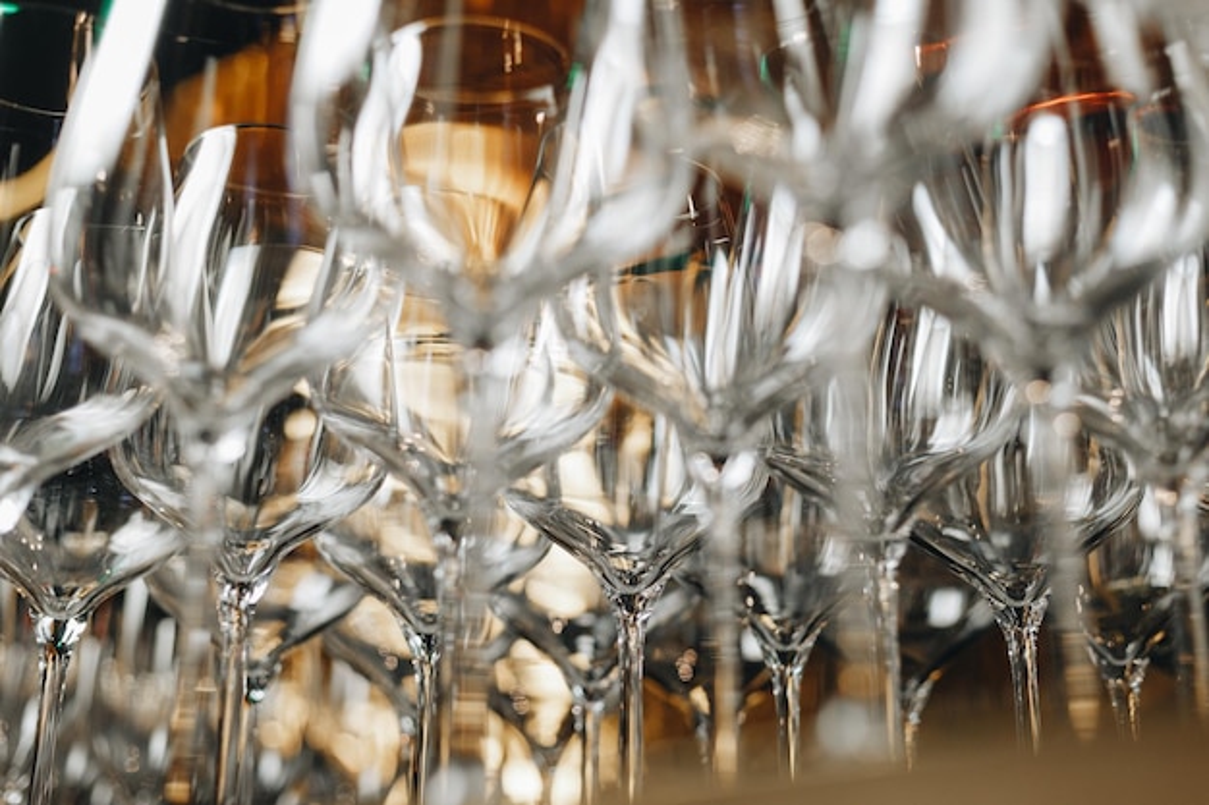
How much is the width of the glass stem near [725, 599]? (Unit: mm) 7
Tell me how far into the scene the glass stem near [725, 599] sits, measured from the camera. (Unit: mm) 527
